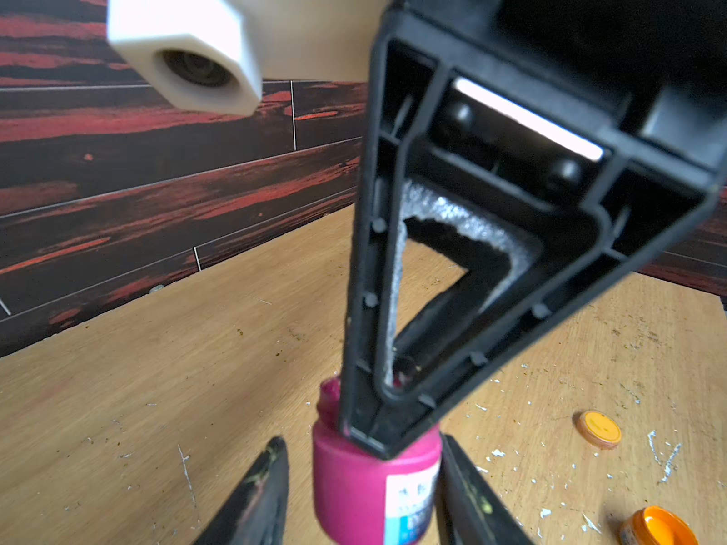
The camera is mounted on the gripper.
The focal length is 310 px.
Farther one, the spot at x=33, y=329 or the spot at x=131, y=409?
spot at x=33, y=329
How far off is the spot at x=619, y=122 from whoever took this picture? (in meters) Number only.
0.049
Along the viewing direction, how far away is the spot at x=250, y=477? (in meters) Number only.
0.075
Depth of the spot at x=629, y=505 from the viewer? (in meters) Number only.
0.253
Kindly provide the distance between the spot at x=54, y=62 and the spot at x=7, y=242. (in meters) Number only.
0.187
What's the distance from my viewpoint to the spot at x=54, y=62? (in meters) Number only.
0.307
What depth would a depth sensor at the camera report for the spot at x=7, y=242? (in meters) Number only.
0.324
